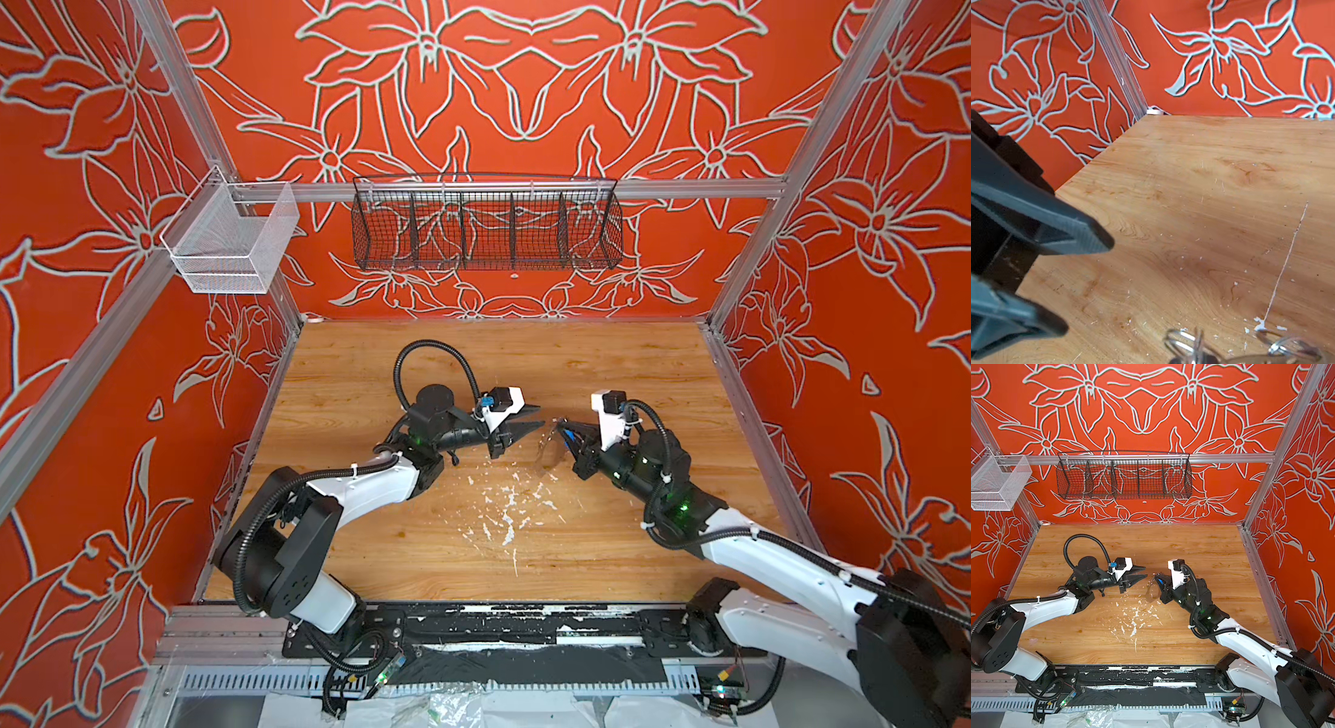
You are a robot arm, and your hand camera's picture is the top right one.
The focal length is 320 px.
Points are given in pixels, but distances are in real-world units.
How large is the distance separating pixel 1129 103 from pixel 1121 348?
2.197 ft

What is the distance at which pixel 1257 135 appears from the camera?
57.3cm

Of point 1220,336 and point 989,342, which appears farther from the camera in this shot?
point 1220,336

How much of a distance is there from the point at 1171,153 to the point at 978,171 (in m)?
0.542

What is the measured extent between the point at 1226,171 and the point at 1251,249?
0.179 m

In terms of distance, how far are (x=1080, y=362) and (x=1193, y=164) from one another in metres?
0.351

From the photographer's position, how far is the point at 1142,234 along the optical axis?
49.5 cm

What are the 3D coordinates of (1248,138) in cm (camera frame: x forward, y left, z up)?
(57.3, -18.2, 7.6)

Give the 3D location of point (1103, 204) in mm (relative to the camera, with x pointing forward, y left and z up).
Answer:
(616, 90, -42)

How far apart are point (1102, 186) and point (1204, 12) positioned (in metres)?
0.383

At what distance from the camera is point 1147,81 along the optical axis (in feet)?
2.778

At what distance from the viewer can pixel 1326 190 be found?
0.394 metres

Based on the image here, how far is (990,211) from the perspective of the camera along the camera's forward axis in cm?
14.9

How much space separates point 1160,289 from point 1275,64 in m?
0.427

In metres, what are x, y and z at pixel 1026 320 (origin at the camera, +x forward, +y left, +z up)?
(0.094, 0.035, -0.037)

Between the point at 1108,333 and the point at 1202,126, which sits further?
the point at 1202,126

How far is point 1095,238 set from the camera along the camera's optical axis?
113 millimetres

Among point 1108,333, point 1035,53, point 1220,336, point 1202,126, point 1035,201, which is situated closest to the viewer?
point 1035,201

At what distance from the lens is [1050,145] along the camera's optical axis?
2.586 ft

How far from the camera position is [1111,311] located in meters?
0.404

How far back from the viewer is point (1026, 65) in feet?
2.407

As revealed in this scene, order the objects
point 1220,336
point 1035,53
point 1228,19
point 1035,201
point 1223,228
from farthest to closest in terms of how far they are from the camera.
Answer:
point 1035,53, point 1228,19, point 1223,228, point 1220,336, point 1035,201

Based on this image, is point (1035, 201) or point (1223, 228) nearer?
point (1035, 201)
